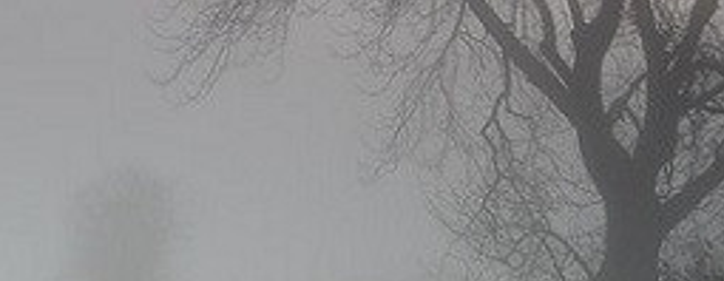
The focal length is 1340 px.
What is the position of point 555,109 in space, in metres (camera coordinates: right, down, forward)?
(3.25, -0.53, 22.71)

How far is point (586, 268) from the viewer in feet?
70.9

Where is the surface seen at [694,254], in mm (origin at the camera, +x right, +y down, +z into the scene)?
(5048, 1723, 20645)

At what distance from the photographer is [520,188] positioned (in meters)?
21.7

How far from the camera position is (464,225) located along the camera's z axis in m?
21.9

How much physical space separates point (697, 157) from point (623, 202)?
1.79 meters

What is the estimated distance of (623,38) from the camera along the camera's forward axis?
21393 millimetres

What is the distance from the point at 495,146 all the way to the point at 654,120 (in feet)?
10.4

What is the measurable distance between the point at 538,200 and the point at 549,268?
4.31 ft

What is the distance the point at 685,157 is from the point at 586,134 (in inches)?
83.8

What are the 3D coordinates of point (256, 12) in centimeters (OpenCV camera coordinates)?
(-155, -189, 1971)

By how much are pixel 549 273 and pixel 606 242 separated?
6.20ft

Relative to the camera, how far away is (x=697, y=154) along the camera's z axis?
21024mm

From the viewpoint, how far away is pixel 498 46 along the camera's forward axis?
73.5 ft

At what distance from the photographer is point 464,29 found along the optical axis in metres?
22.3

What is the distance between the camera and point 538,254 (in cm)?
2173

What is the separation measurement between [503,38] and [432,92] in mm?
2191

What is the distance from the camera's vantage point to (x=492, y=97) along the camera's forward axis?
74.6ft
